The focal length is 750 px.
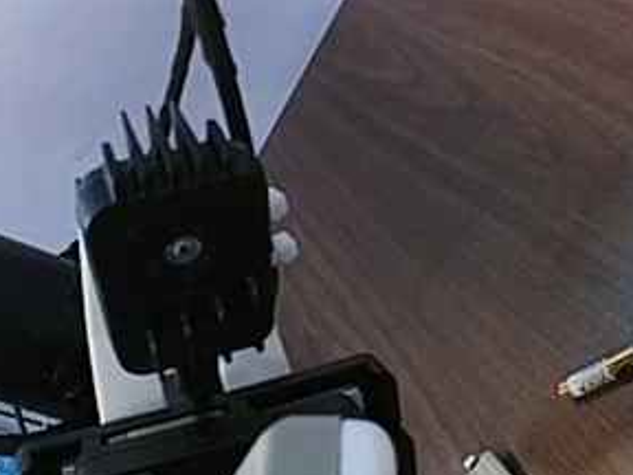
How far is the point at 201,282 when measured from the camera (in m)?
0.151

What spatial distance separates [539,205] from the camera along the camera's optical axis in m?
0.390

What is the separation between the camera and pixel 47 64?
663 mm

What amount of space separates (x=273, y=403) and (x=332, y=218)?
0.375 meters

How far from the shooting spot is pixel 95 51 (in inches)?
26.49

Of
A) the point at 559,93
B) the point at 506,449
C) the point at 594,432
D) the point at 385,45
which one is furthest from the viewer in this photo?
the point at 385,45

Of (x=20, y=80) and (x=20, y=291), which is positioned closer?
(x=20, y=291)

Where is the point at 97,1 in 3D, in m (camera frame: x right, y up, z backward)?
(-0.205, 0.220, -0.653)

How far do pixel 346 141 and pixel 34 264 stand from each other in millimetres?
375

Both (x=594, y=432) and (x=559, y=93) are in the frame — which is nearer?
(x=594, y=432)

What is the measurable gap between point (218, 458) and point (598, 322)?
0.741 ft

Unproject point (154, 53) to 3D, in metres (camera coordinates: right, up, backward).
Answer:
(-0.156, 0.176, -0.692)

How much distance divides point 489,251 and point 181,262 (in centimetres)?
29.2

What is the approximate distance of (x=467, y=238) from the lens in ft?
1.411

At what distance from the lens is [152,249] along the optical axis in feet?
0.459

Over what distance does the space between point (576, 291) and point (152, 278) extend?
0.850 feet

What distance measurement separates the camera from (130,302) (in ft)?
0.484

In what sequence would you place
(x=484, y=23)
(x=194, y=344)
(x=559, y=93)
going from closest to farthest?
(x=194, y=344) → (x=559, y=93) → (x=484, y=23)

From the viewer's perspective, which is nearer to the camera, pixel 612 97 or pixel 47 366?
pixel 47 366

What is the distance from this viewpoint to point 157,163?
132mm

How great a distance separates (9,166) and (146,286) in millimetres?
614

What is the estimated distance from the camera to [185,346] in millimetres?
164

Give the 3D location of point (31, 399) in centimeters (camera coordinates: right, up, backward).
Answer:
(-9.4, -5.6, -23.5)
